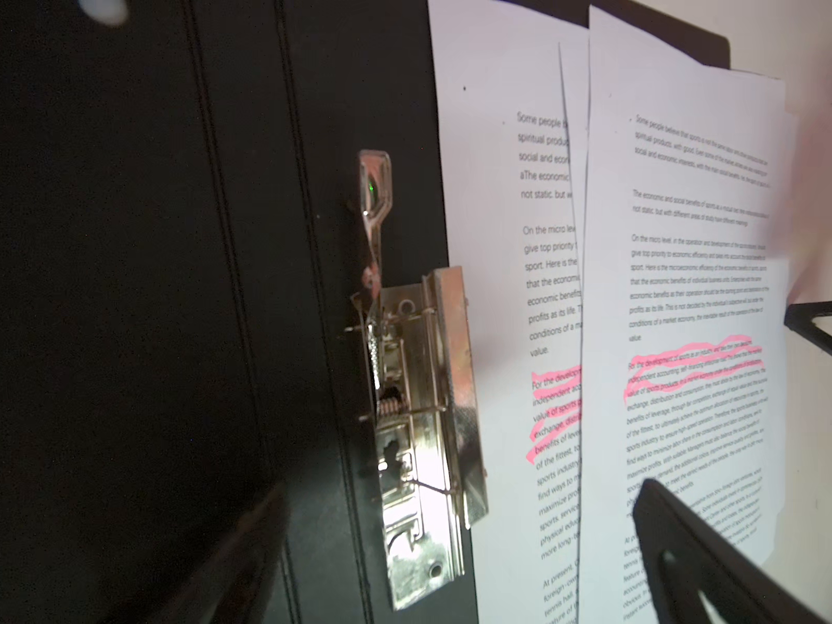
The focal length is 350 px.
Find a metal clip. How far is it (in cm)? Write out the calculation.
Pixel: (412, 319)
Endpoints: (368, 381), (471, 368)
Apparent size = √((471 − 368)² + (381 − 368)²) = 104 px
True size ≈ 3.1 cm
Distance from the camera = focal length × true size ÷ apparent size = 350 × 3.1 ÷ 104 = 10.4 cm
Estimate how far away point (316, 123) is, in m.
0.097
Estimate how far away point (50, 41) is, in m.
0.072
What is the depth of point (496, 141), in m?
0.126
